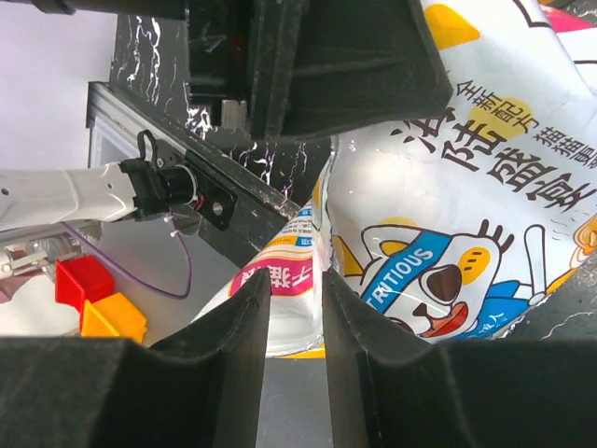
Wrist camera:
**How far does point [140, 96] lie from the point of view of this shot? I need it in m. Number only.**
0.634

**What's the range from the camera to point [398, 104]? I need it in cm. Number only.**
13.6

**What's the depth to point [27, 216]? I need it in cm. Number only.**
35.7

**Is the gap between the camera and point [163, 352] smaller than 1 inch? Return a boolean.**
False

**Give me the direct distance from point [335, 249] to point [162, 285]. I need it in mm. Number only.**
625

